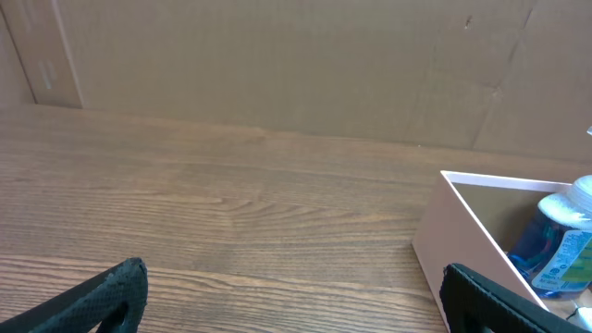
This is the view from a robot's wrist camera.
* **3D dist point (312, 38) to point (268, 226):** 343 mm.
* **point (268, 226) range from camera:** 362 mm.
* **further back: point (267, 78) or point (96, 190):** Point (267, 78).
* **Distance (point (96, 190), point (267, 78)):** 333 mm.
